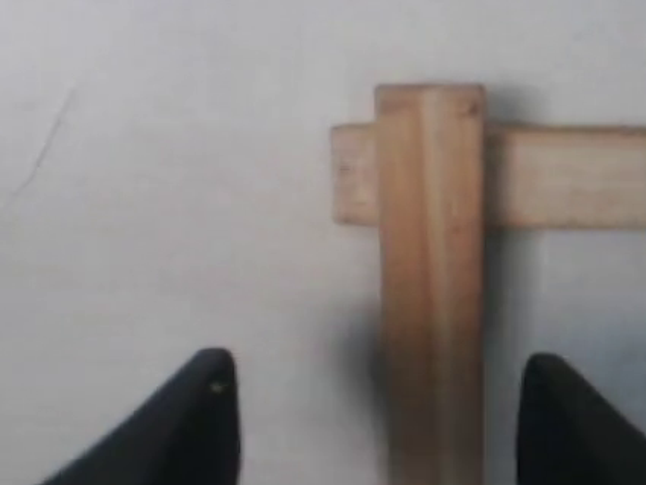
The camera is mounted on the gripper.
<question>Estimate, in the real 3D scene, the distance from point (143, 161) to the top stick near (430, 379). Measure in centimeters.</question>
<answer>6.9</answer>
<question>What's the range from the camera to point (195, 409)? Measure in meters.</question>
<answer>0.096</answer>
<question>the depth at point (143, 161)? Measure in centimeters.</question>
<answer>14.9</answer>
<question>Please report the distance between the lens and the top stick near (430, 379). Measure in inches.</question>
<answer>5.1</answer>
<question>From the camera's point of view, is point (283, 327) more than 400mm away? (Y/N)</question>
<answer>N</answer>
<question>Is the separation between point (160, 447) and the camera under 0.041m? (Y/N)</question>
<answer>N</answer>
